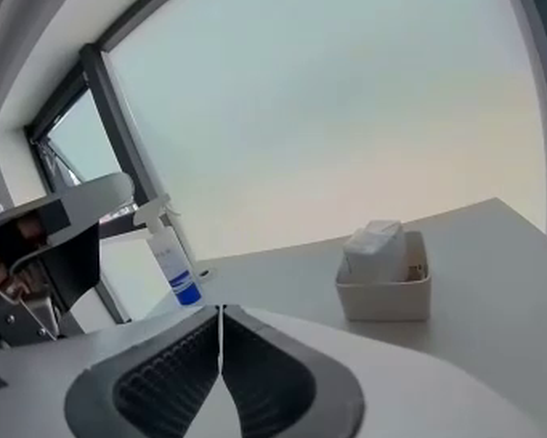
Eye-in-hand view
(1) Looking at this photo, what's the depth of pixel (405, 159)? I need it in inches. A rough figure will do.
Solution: 31 inches
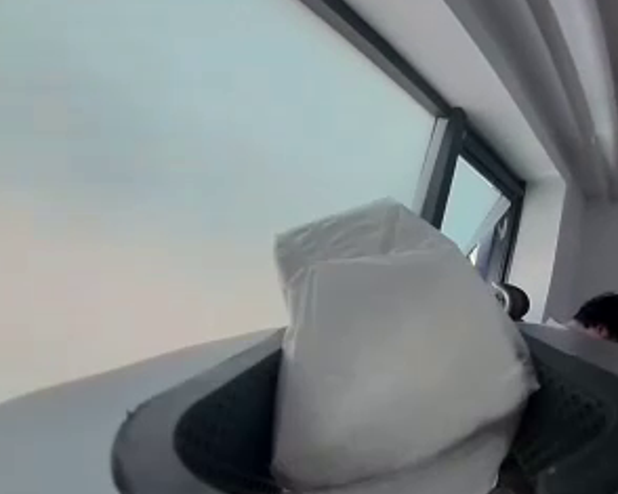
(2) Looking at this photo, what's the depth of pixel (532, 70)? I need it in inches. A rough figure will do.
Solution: 36 inches
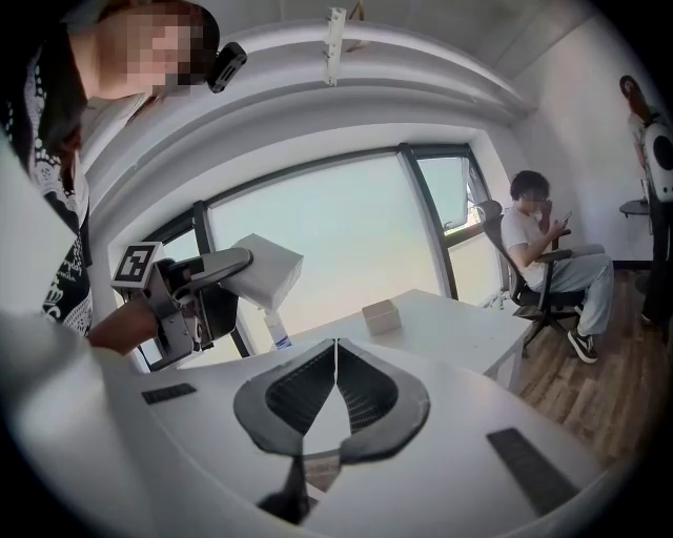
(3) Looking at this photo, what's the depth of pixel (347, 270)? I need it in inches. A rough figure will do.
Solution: 44 inches
